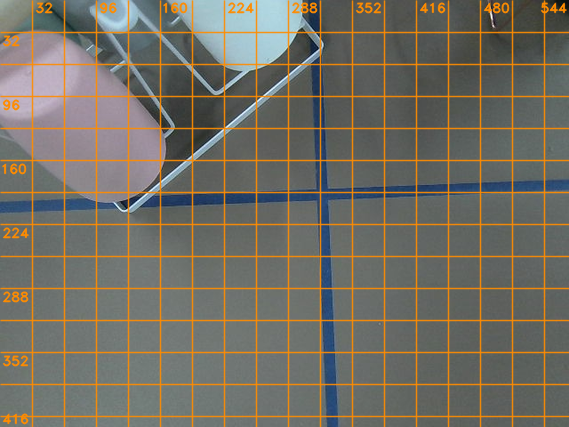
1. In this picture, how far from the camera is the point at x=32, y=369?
35 cm
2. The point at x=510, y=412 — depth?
36 cm
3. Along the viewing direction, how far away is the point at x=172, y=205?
36 cm
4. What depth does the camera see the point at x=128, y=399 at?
35 cm
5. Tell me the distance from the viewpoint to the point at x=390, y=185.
36 cm
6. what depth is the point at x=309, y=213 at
36 cm
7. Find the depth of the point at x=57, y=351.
35 cm
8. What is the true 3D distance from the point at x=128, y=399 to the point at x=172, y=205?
17 cm
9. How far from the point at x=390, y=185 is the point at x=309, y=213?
8 cm
